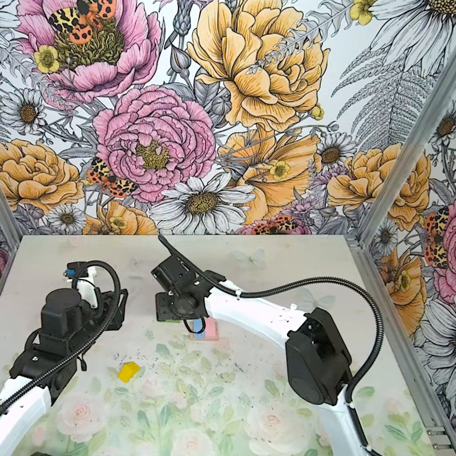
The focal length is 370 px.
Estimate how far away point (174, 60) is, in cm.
85.2
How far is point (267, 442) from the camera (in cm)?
82.5
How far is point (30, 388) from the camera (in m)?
0.511
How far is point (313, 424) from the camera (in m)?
0.854
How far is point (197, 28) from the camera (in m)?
0.807
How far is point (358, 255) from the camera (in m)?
1.227
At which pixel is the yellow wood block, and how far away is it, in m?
(131, 369), 0.919 m
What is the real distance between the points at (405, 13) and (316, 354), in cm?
77.8
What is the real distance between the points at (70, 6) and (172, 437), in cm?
96.2
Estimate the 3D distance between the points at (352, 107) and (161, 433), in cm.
93.6
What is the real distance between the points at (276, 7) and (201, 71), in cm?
19.9
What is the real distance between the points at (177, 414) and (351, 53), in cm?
93.8
